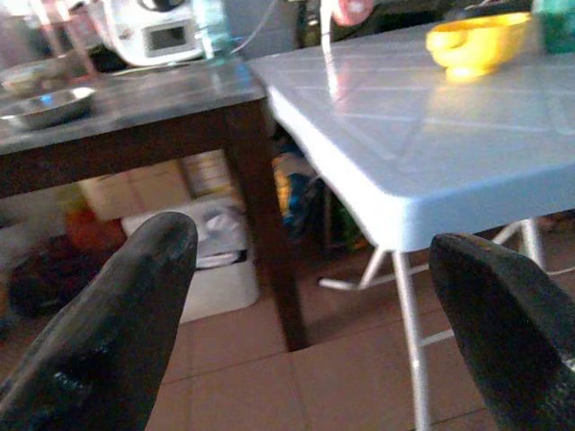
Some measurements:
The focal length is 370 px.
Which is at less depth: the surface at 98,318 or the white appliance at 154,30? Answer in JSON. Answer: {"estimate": "surface at 98,318"}
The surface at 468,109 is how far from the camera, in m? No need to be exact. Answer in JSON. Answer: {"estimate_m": 0.36}
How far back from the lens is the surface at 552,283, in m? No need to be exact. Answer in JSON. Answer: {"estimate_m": 0.07}
